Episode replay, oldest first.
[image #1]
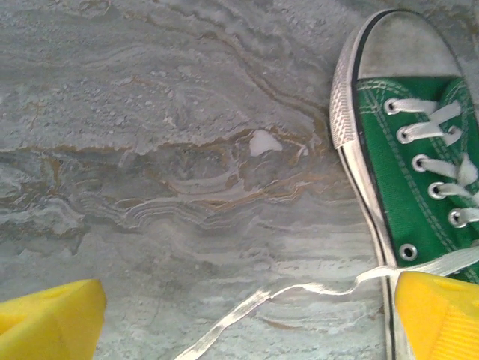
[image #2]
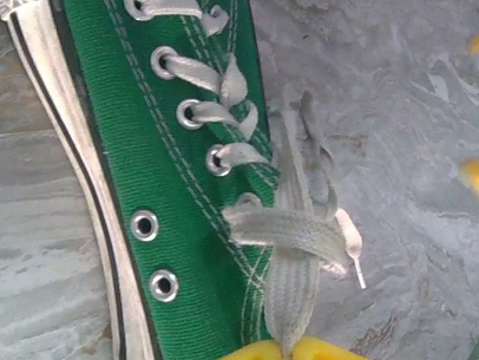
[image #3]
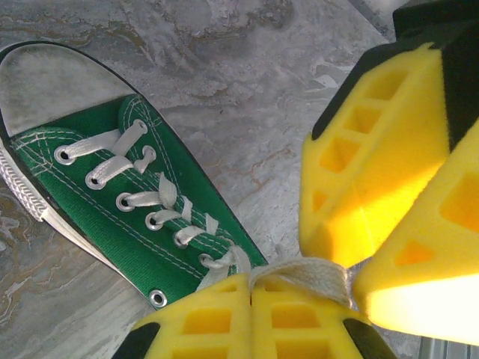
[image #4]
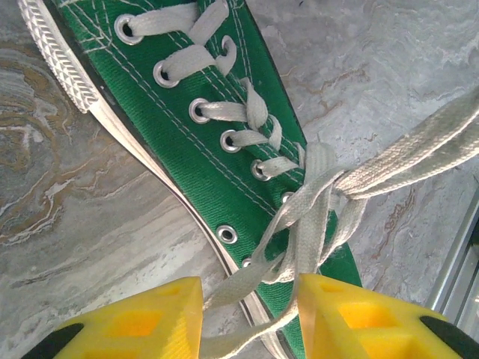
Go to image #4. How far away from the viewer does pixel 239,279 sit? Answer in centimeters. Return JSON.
{"answer_cm": 10.2}

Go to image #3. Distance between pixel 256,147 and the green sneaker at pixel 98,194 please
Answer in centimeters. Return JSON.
{"answer_cm": 14.1}

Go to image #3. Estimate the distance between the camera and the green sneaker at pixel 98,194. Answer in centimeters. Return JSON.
{"answer_cm": 14.1}

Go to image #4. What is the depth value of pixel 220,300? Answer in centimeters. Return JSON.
{"answer_cm": 10.3}

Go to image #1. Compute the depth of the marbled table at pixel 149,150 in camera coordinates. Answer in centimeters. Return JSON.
{"answer_cm": 19.1}

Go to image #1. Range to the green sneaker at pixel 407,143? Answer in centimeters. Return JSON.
{"answer_cm": 16.3}

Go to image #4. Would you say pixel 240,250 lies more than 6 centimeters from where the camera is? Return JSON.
{"answer": true}

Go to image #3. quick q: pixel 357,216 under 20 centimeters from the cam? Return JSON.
{"answer": true}

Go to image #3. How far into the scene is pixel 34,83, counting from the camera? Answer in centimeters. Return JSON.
{"answer_cm": 14.4}

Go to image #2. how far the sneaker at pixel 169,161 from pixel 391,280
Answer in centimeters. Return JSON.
{"answer_cm": 19.3}

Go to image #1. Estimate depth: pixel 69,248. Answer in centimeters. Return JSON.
{"answer_cm": 17.3}

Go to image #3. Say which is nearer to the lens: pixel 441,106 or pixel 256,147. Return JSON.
{"answer": "pixel 441,106"}

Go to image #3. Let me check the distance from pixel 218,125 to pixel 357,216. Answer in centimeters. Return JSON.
{"answer_cm": 18.2}

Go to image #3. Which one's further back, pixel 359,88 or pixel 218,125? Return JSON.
{"answer": "pixel 218,125"}

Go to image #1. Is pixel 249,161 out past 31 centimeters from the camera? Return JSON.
{"answer": false}

